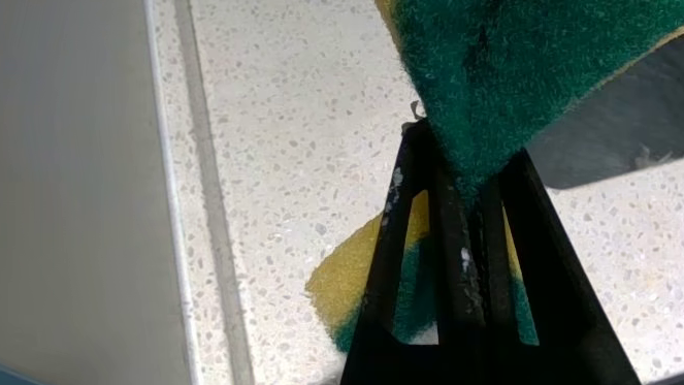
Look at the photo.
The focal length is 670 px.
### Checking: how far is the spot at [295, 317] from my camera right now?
34.3 cm

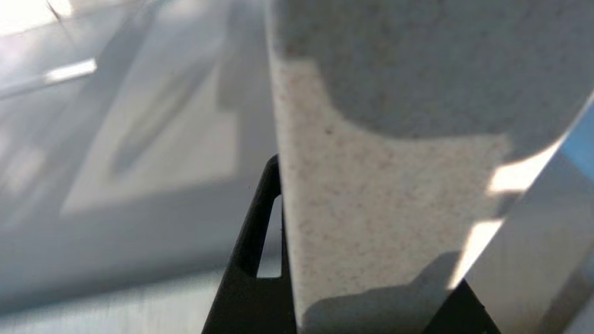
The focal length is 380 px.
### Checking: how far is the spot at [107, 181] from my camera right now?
28.9 cm

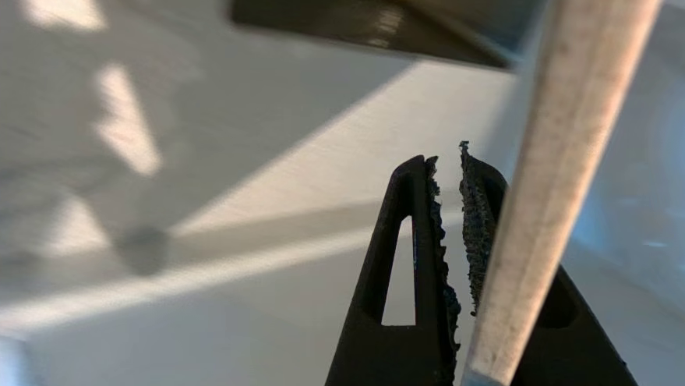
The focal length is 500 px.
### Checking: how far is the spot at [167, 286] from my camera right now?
35.9 cm

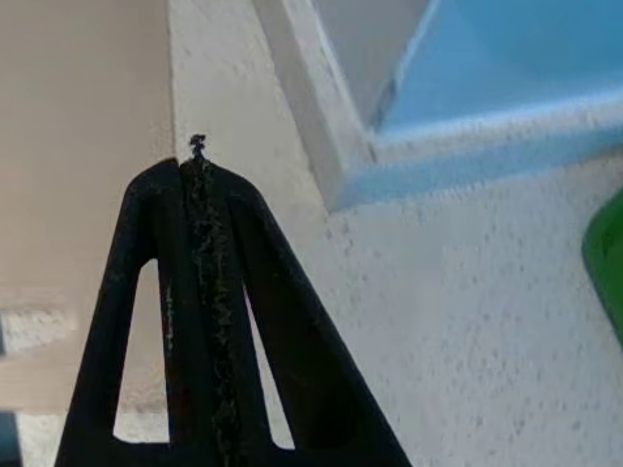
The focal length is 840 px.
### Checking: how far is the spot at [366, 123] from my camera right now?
39.5 cm

